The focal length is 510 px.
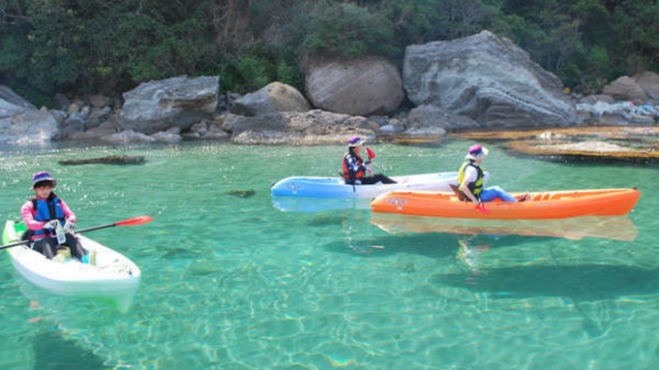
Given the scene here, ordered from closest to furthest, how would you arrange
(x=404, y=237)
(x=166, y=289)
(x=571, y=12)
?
(x=166, y=289) < (x=404, y=237) < (x=571, y=12)

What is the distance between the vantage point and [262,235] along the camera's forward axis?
6672 mm

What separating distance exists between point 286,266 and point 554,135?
13691 mm

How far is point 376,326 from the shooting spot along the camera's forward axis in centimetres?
418

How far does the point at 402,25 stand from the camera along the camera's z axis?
22.9 meters

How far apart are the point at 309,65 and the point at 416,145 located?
835 centimetres

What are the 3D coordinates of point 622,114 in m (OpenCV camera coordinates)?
(12.39, -2.96, 21.73)

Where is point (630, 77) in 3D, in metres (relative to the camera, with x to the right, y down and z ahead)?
(15.71, -5.58, 26.86)

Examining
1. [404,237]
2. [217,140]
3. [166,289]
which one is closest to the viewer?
[166,289]

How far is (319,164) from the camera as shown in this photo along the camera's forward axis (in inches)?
496

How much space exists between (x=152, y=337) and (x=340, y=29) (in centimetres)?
1871

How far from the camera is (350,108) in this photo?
2105 centimetres

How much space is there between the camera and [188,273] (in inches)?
211

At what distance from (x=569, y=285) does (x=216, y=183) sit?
7034 mm

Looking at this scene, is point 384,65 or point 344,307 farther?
point 384,65

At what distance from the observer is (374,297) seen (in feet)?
15.5

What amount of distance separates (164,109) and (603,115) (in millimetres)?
17930

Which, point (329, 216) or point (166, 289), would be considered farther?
point (329, 216)

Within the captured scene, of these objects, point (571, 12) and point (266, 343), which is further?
point (571, 12)

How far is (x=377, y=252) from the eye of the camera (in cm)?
598

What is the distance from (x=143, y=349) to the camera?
12.8 ft

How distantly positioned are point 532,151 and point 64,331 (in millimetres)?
11977

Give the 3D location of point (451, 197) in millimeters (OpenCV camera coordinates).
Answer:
(1759, 174, 7422)
